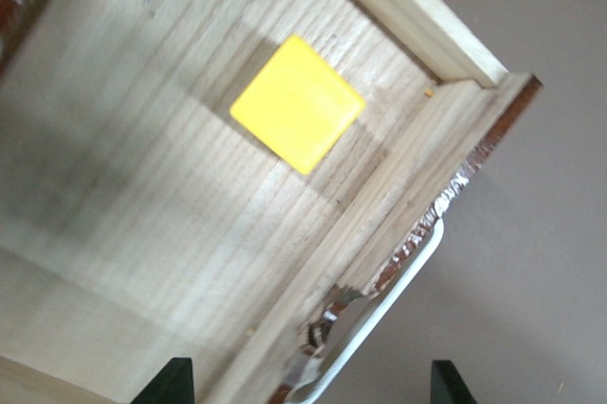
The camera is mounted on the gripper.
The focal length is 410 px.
Tell the distance of the fingers tips to the yellow block.
A) 14.4 cm
B) 6.7 cm
-> A
